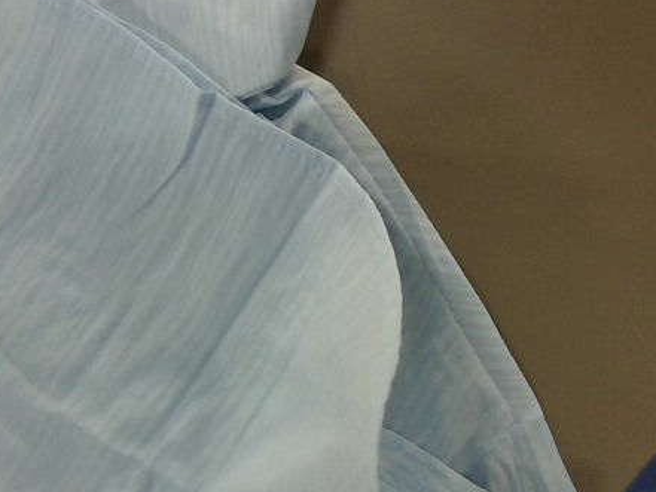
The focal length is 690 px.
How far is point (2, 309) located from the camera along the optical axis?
309 mm

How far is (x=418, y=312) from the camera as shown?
266mm

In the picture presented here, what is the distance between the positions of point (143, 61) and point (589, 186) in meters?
0.181

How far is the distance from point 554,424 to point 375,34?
0.533 ft

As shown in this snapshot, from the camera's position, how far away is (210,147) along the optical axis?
0.275 meters

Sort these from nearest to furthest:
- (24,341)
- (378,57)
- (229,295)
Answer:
(378,57) < (229,295) < (24,341)

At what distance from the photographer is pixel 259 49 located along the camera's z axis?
10.13 inches

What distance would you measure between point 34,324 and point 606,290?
0.238 meters

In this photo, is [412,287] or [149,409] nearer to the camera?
[412,287]

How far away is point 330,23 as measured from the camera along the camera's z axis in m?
0.264

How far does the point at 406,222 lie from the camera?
26.4cm

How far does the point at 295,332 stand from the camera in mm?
278

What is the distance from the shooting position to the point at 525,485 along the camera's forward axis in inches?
10.22

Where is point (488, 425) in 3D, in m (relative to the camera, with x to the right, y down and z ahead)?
(0.060, 0.067, 0.263)

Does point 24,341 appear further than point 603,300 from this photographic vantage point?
Yes

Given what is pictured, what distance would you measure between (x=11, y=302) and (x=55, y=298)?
2.3 cm

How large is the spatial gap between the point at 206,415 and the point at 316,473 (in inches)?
2.28

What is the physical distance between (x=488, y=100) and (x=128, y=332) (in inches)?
6.94

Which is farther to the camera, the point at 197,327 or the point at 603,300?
the point at 197,327

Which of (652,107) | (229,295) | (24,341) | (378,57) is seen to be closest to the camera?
(652,107)

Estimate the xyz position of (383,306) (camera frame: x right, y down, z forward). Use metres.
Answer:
(0.020, 0.022, 0.256)

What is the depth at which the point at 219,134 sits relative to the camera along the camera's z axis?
0.272m

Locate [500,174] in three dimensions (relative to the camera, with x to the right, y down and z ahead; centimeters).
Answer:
(6.4, -2.7, 25.6)
